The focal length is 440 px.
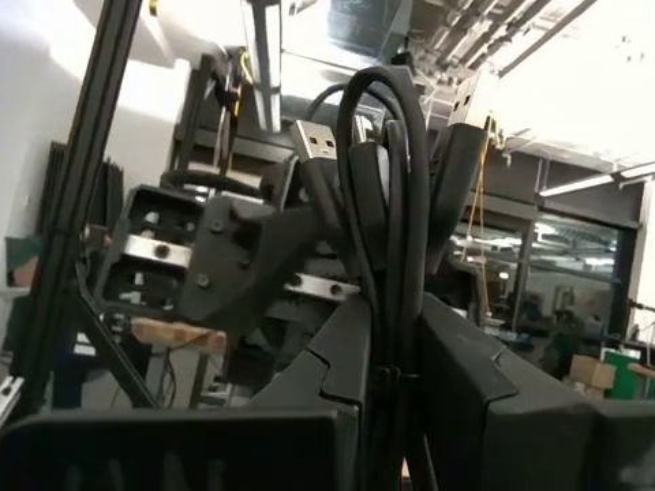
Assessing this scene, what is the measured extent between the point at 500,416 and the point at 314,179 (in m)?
0.077

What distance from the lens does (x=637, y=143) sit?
11.589 feet

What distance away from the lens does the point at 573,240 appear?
4.726 metres

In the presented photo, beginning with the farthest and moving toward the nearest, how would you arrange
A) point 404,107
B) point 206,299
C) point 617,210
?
point 617,210 > point 206,299 > point 404,107

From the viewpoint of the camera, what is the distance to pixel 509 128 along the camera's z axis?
3980 millimetres

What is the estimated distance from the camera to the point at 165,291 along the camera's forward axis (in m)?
0.195

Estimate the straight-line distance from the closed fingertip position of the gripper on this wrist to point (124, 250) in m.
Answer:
0.134

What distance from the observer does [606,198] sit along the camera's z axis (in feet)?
15.531

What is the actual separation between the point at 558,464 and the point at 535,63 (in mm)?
3499

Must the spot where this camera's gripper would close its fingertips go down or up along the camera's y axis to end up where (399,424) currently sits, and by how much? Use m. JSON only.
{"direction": "down", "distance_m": 0.019}

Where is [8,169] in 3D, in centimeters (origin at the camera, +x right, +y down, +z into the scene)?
(-238.3, -56.9, 345.0)

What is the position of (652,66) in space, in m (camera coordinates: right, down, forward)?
(2.093, -1.154, 2.673)

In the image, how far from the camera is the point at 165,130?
12.353 feet

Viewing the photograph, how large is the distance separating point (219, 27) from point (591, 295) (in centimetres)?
452.0

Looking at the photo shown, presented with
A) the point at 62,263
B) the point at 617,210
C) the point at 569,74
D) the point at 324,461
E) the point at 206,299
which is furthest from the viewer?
the point at 617,210

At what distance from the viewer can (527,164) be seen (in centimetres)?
469.3

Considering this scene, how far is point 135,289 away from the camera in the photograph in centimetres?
19.3

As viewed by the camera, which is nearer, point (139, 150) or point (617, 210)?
point (139, 150)

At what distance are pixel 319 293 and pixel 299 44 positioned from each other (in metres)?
2.995

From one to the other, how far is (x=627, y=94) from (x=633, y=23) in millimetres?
769

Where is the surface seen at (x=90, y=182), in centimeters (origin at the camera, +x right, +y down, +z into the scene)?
(-31.6, -8.5, 61.2)

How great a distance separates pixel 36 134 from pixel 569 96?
408.4cm

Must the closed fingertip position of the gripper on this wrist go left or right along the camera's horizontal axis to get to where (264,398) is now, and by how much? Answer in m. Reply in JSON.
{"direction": "left", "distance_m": 0.026}

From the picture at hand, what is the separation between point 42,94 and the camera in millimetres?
3481

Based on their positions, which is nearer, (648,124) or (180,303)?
(180,303)

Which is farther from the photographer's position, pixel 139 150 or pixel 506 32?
pixel 139 150

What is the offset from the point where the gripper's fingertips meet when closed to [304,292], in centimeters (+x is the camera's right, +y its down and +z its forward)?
(-2.8, 0.5, 10.7)
